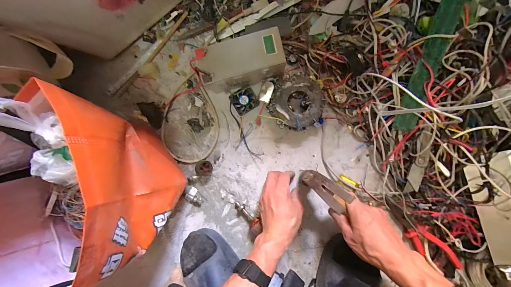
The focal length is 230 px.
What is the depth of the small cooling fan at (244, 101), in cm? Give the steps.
Edges: (233, 107), (255, 93)
Physical size ≈ 5.3 cm
Size in the image = √((255 − 233)² + (107 − 93)²) = 26 px
Depth = focal length × physical size / size in the image = 230 × 5.3 / 26 = 46.9 cm
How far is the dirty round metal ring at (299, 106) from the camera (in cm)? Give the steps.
Edges: (267, 105), (323, 105)
Physical size ≈ 11.0 cm
Size in the image = 323 − 267 = 56 px
Depth = focal length × physical size / size in the image = 230 × 11.0 / 56 = 45.2 cm
